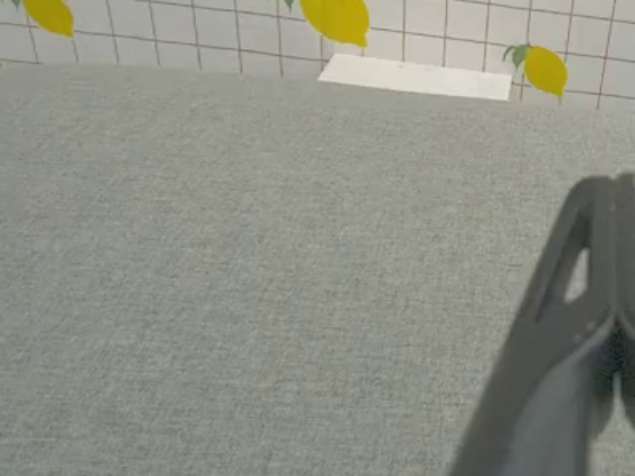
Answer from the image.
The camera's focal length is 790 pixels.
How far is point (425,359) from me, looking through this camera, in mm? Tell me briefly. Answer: 284 mm, roughly.
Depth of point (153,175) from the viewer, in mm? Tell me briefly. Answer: 402 mm or so.
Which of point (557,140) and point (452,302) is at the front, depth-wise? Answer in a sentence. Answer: Point (452,302) sits closer.
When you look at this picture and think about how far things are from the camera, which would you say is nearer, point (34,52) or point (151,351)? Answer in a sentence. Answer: Point (151,351) is closer.
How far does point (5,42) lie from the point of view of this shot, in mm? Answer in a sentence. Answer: The camera is 1111 mm from point (5,42).
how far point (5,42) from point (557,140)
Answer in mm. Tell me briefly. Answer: 881 mm
